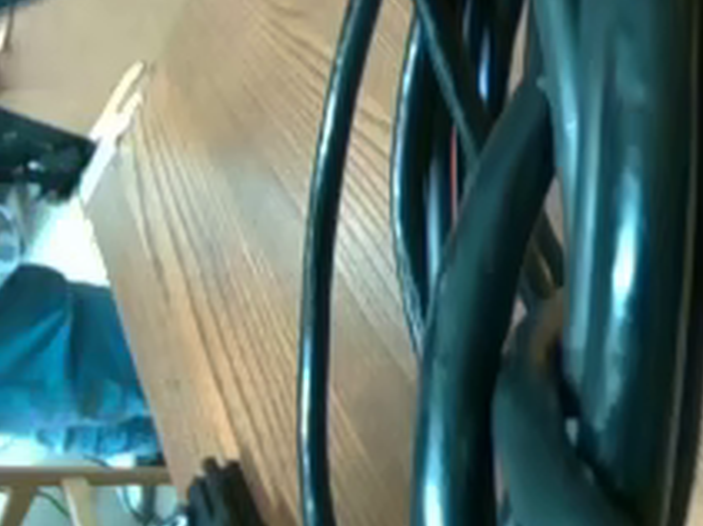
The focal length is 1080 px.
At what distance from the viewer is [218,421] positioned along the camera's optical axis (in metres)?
0.656

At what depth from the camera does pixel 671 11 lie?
76 mm

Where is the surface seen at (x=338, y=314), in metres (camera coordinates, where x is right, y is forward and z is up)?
(-0.004, 0.579, -0.027)

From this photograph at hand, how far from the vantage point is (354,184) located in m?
0.601

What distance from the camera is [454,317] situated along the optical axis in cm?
8.5

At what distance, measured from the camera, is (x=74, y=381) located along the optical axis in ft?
3.869

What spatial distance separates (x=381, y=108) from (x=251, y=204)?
13.8 centimetres

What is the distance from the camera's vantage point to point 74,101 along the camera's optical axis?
3.020 feet

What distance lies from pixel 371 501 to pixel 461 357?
44.0cm

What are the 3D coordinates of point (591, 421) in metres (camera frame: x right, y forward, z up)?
(0.017, 0.074, -0.011)

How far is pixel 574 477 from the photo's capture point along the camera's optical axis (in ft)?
0.237

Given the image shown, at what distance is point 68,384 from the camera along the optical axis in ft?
3.860

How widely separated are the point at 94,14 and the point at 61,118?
0.089 m

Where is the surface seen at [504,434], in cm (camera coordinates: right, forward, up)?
(1.1, 7.8, -1.2)

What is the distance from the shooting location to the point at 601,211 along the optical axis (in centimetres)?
7.5
